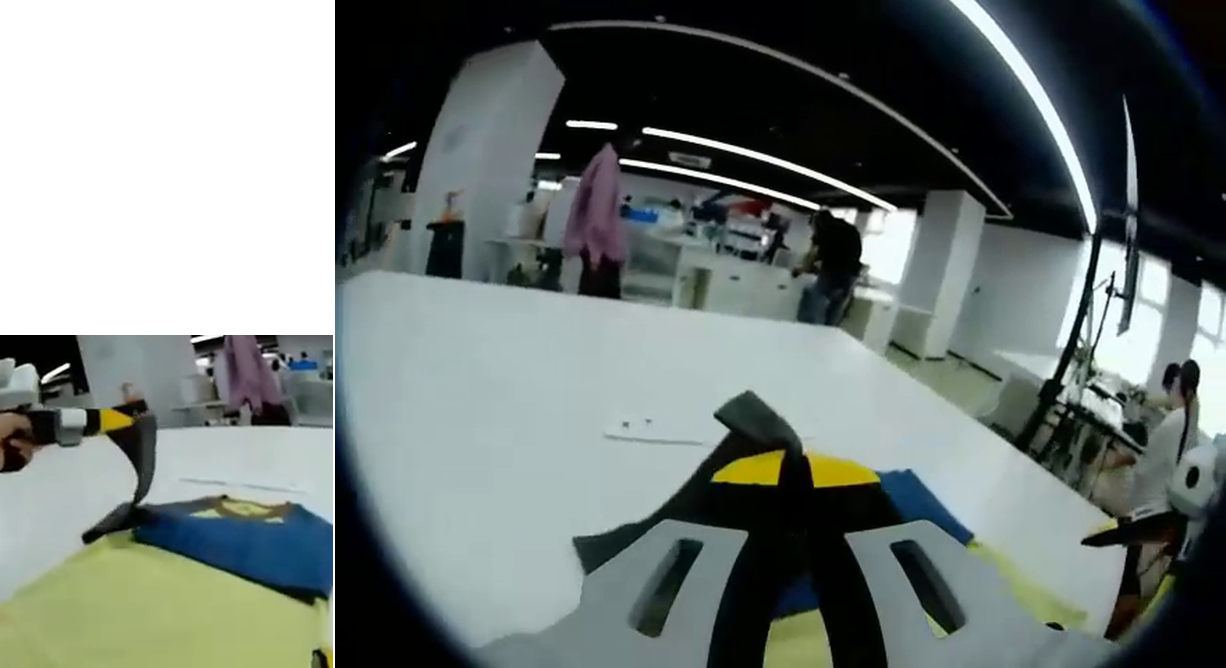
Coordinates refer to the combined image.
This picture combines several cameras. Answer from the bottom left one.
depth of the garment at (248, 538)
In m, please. 0.357m
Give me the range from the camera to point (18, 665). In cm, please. 21.9cm
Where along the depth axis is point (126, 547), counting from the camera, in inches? 15.9in
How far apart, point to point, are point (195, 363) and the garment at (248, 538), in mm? 3663mm
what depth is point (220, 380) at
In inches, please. 97.8in
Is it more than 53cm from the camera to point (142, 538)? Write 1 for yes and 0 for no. 0
